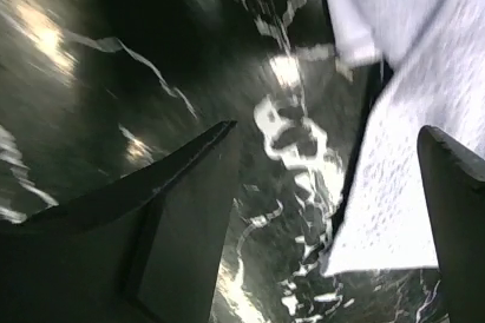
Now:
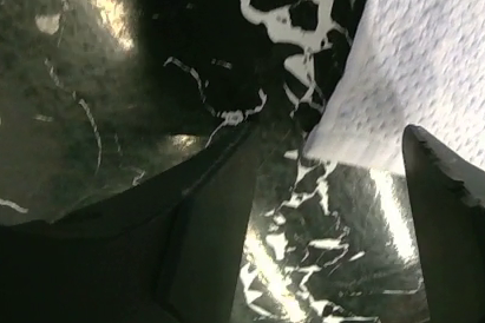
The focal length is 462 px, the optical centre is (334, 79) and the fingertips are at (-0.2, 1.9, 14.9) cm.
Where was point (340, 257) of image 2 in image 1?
[336, 305]
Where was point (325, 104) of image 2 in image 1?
[323, 201]
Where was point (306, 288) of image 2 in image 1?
out of view
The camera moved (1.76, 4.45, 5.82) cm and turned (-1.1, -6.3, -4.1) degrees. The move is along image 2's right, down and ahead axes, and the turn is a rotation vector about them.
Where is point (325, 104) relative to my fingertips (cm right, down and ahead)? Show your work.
Same point in image 1: (323, 201)
Lens distortion: small
Corrected for the turn = (323, 201) rotated by (1.1, 6.3, 4.1) degrees = (365, 193)
Shift in y = 193 − 104 = 89 px
Pixels from centre = 193 − 79 = 114 px
Depth = (focal length × move down − pixels from centre × move ahead) ÷ shift = (462 × 4.45 − 114 × 5.82) ÷ 89 = (2055.9 − 663.48) ÷ 89 = 1392.42 ÷ 89 = 15.6 cm
Right of the camera = (x − centre x) × depth ÷ focal length = (325 − 334) × 15.6 ÷ 462 = -0.3 cm
Down from the camera = (y − centre y) × depth ÷ focal length = (104 − 79) × 15.6 ÷ 462 = 0.8 cm
Offset = (right, down, depth) − fingertips = (-0.3, 0.8, 15.6) − (-0.2, 1.9, 14.9) = (-0.1, -1.1, 0.7) cm
Between the fingers? maybe
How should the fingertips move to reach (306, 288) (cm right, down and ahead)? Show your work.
Same point in image 1: out of view, so can't triangulate
Depth by eye ≈ 19.4 cm
Right of the camera = (x − centre x) × depth ÷ focal length = (306 − 334) × 19.4 ÷ 462 = -1.2 cm
Down from the camera = (y − centre y) × depth ÷ focal length = (288 − 79) × 19.4 ÷ 462 = 8.8 cm
Offset = (right, down, depth) − fingertips = (-1.2, 8.8, 19.4) − (-0.2, 1.9, 14.9) = (-1.0, 6.9, 4.5) cm
Between the fingers? no
